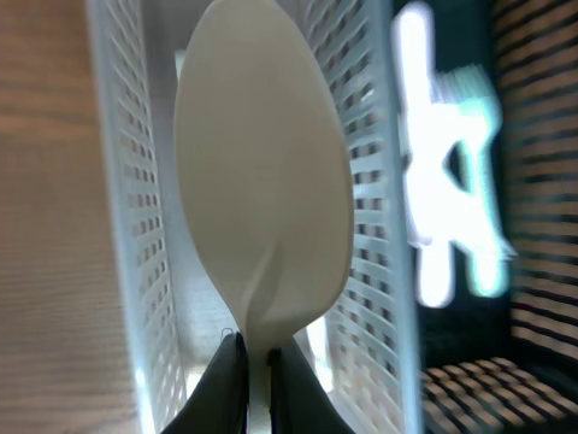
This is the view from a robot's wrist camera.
Roughly how far is the surface at x=226, y=369 from the surface at x=118, y=189 in the actual scene in centimetres?
Best guess: 10.6 centimeters.
Would the surface at x=485, y=286 be farther from the viewpoint than the surface at x=31, y=176? Reply YES or NO.
YES
Less than 10 centimeters between the lens and the surface at x=226, y=369? Reply YES or NO.
YES
Which has the larger depth value, the surface at x=118, y=189 or the surface at x=444, y=382?
The more distant is the surface at x=444, y=382.
Distance of the surface at x=489, y=117 from the lens in centimetres?
I'd say 27.1 centimeters.
dist the surface at x=485, y=286 to the surface at x=31, y=176 in centimetres?
Roughly 30.5 centimeters in a straight line.
Guess how far the surface at x=508, y=117 is from the lens. Answer in centimetres.
26.6 centimeters from the camera.
